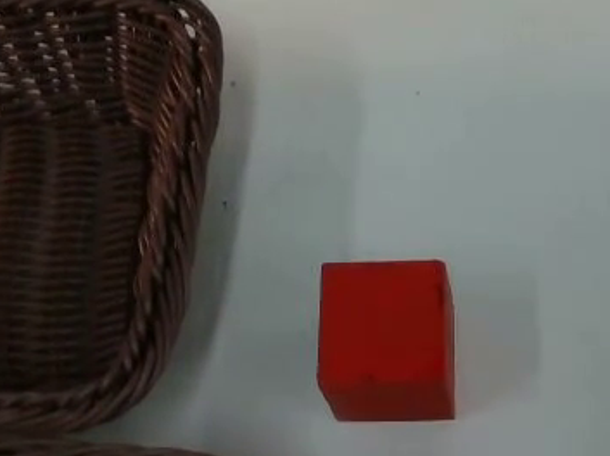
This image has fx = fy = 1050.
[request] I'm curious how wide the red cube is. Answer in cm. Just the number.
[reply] 5.0
